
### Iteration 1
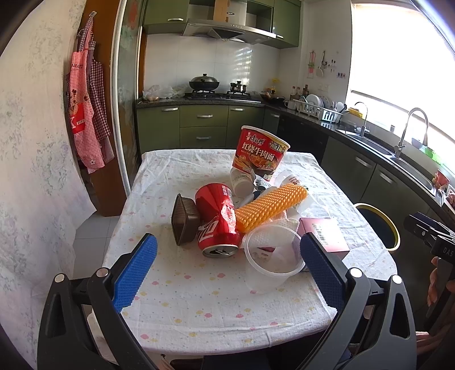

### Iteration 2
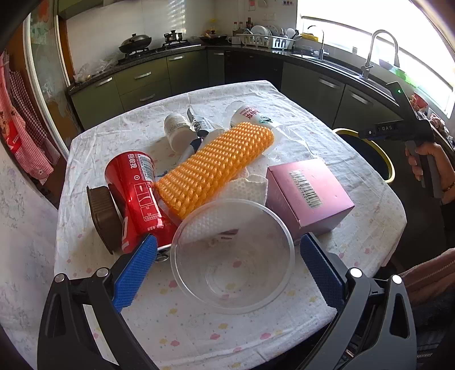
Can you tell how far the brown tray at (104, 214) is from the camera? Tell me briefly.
The brown tray at (104, 214) sits about 0.5 ft away.
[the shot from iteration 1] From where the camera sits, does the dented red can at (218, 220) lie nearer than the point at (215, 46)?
Yes.
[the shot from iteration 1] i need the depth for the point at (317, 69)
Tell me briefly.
Looks like 4.6 ft.
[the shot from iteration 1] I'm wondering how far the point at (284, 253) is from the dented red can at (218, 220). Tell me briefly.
I get 0.4 ft.
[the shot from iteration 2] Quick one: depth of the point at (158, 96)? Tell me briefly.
4.3 ft, roughly.
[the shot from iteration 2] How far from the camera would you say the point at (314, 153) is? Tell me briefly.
Close to 0.9 ft.
